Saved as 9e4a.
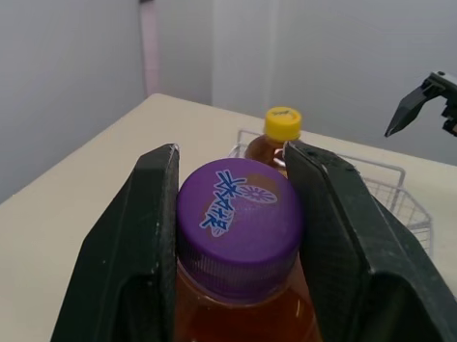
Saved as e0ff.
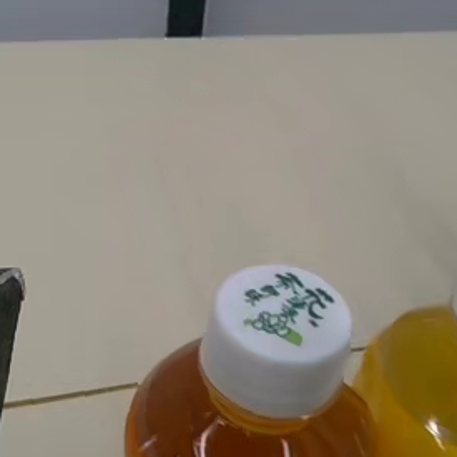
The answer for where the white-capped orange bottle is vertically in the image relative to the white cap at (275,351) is down.
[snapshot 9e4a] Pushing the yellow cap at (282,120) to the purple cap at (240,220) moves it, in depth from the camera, closer
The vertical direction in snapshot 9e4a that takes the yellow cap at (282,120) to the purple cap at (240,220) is down.
